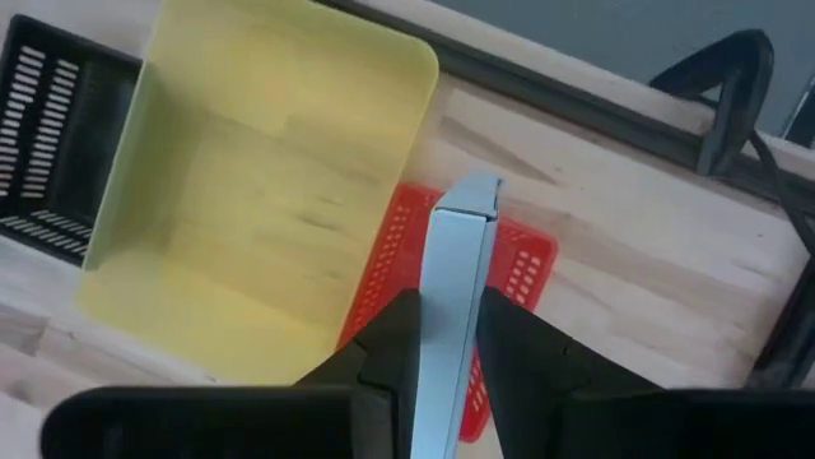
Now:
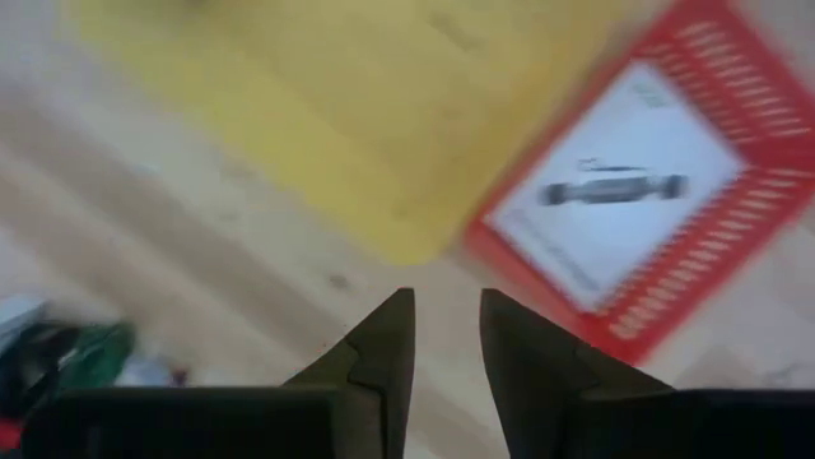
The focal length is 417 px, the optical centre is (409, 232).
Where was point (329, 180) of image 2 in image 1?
[267, 341]
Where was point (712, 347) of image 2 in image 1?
hidden
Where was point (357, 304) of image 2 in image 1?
hidden
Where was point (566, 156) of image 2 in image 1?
hidden
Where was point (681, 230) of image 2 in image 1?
hidden
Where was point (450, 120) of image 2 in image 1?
[333, 281]
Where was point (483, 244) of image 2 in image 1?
hidden
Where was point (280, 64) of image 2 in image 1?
[217, 276]
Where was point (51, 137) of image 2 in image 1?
[93, 357]
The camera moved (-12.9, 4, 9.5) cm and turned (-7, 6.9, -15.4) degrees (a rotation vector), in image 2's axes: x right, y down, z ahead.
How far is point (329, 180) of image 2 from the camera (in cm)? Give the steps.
Same point in image 1: (267, 341)
Lens distortion: small
With the camera's turn undone = (267, 341) rotated by (7, -6.9, 15.4) degrees = (194, 243)
Parallax in x = 194 − 329 = -135 px
Pixels from centre = 194 − 409 = -215 px
Depth = (focal length × move right − pixels from centre × move ahead) / parallax = (417 × (-12.9) − (-215) × 9.5) / (-135) = (-5379.3 − (-2042.5)) / (-135) = -3336.8 / (-135) = 24.7 cm
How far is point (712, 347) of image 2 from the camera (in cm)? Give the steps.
Same point in image 1: hidden, so can't triangulate
Depth by eye ≈ 26.5 cm
